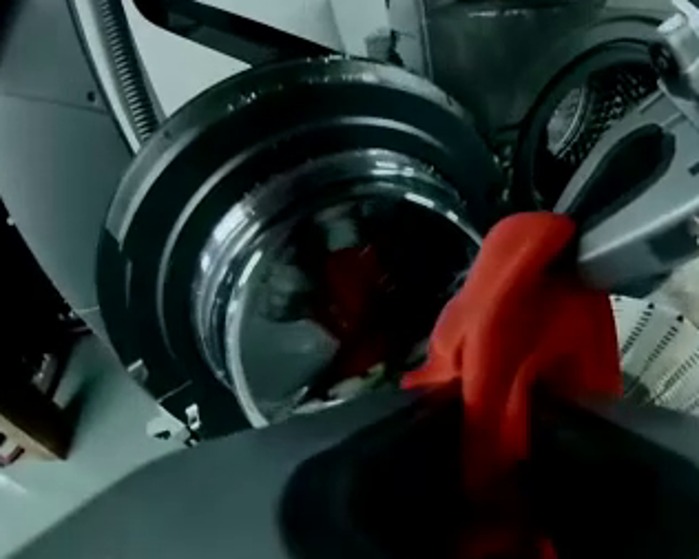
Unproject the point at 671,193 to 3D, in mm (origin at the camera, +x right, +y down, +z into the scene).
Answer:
(118, -29, 82)

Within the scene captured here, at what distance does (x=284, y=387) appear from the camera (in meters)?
0.29

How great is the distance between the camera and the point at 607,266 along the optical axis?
0.373ft

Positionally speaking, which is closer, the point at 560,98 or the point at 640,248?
the point at 640,248

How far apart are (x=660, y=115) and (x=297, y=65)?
0.870ft

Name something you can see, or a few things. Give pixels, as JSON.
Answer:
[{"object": "cloth", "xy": [514, 347]}]

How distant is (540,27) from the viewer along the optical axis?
0.29 metres

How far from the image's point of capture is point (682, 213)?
76 mm

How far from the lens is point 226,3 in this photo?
387 mm

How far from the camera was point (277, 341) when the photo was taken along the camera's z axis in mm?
278

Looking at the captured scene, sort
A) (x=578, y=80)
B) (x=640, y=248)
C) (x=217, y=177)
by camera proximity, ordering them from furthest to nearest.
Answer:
(x=578, y=80)
(x=217, y=177)
(x=640, y=248)

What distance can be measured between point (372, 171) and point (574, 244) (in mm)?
191

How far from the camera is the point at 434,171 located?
32.1 centimetres

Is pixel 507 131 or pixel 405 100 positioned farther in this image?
pixel 507 131

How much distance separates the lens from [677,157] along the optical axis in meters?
0.08

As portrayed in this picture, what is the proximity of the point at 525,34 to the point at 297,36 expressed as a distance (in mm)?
337

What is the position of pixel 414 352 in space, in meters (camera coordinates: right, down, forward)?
(0.064, 0.077, 0.347)

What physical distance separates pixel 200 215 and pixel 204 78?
288 millimetres
